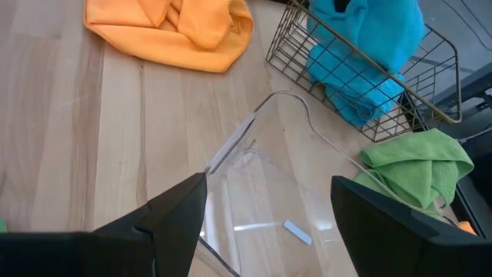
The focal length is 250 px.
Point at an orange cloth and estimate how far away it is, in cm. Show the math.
Location: (190, 34)
Edges: (100, 36), (250, 36)
Span in the image = 250 - 100 = 150 px
Physical span ≈ 22.4 cm
Depth = focal length × physical span / span in the image = 250 × 22.4 / 150 = 37.3 cm
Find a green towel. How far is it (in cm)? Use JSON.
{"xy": [419, 162], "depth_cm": 35.9}
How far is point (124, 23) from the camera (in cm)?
31.5
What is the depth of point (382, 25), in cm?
29.7
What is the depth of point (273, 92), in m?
0.390
